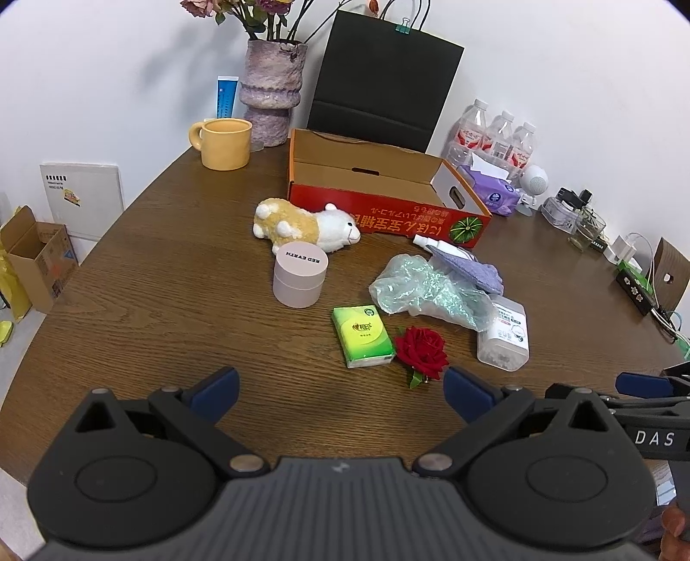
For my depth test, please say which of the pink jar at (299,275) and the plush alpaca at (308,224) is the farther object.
the plush alpaca
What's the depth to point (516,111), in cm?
around 62.7 centimetres
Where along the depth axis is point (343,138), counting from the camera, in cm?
around 58.5 centimetres
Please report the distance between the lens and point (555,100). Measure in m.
around 0.580 metres
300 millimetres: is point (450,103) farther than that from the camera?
yes
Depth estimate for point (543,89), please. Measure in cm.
around 57.0 centimetres
